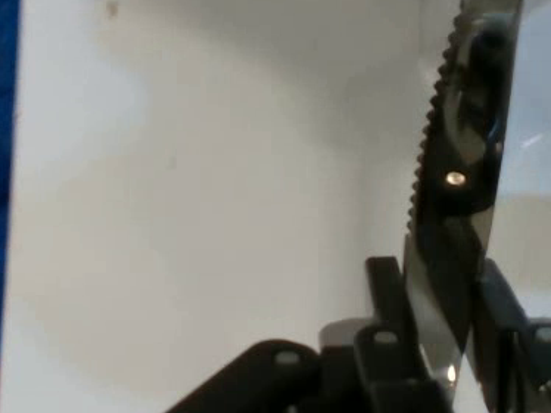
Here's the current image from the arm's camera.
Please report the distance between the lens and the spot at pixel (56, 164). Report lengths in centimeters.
27 cm
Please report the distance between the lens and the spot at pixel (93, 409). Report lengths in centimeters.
30 cm
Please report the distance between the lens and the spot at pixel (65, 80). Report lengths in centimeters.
26 cm
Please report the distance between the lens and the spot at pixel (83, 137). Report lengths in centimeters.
26 cm
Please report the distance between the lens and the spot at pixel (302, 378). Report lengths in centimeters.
13 cm
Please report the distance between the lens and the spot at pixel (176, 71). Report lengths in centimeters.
25 cm
